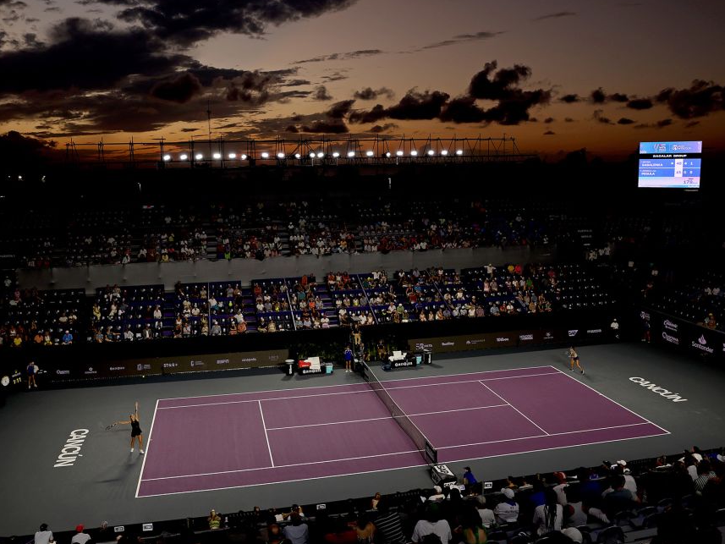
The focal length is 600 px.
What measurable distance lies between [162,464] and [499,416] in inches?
489

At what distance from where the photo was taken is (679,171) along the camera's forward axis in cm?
3488

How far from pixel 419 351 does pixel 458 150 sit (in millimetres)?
21761

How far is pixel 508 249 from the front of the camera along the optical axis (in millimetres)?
39388

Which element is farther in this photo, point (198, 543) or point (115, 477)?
point (115, 477)

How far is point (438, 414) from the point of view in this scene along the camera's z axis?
77.3 feet

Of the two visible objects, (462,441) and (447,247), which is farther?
(447,247)

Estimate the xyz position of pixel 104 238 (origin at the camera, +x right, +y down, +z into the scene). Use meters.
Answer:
(-15.89, -2.09, 36.39)

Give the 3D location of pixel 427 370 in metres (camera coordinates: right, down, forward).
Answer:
(3.15, 4.80, 29.23)

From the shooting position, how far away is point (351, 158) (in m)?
43.0

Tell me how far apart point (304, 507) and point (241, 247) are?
2444 centimetres

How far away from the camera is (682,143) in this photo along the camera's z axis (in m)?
34.6

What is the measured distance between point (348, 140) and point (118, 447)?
2837 centimetres

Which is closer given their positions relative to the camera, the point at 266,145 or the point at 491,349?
the point at 491,349

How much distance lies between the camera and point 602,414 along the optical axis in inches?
916

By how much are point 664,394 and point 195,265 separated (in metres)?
24.8

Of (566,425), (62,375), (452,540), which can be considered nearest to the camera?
(452,540)

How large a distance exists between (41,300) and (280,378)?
13.8 meters

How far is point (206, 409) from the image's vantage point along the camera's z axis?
2422 centimetres

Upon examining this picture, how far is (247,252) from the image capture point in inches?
1427

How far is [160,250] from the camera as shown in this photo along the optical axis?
3563cm

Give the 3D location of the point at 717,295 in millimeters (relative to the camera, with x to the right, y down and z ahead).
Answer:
(18480, 1225, 31703)

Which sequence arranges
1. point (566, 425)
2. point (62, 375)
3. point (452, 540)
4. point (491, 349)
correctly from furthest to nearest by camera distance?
point (491, 349) > point (62, 375) > point (566, 425) > point (452, 540)
